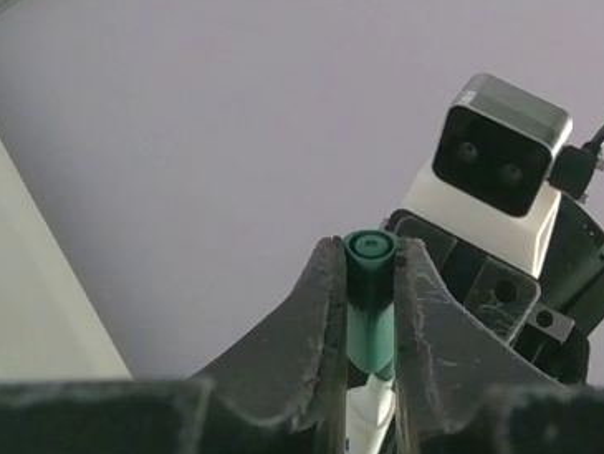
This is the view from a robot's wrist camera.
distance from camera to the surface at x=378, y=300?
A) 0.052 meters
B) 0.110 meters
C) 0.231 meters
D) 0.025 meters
B
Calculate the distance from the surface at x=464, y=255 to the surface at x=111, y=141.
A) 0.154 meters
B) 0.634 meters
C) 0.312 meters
B
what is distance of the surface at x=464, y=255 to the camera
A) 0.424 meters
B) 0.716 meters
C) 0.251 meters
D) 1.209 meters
C
